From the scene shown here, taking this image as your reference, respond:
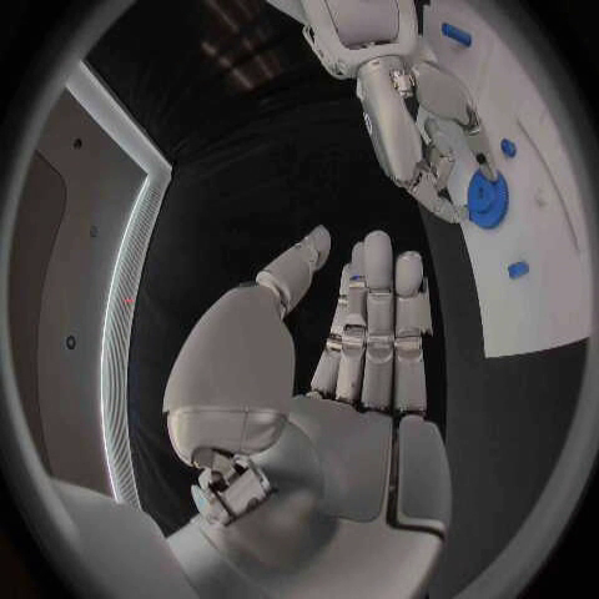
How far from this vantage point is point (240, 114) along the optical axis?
102.6 centimetres

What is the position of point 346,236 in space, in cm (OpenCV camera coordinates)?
(15.7, -18.0, 58.4)

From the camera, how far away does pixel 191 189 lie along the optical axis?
101.7 cm

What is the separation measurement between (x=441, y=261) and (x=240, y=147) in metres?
1.295

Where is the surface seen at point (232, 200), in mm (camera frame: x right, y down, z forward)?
(-384, -437, 837)

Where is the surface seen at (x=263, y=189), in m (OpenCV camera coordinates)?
(-0.196, -0.449, 0.789)

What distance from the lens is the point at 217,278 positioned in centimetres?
71.7

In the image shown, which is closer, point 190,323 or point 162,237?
point 190,323

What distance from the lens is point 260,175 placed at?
83.0 cm

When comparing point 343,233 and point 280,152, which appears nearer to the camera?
point 343,233

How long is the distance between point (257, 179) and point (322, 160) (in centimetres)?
35.7

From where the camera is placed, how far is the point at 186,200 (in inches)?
39.13

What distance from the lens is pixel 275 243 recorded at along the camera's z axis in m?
0.677

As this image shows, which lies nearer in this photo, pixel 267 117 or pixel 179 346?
pixel 179 346

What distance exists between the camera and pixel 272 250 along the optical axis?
673 mm

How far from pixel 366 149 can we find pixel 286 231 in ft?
1.726

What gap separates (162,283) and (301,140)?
106.6cm

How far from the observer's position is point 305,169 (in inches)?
29.27

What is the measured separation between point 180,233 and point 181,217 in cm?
13.3

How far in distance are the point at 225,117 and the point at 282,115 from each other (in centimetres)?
50.9

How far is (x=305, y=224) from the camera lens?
0.657m
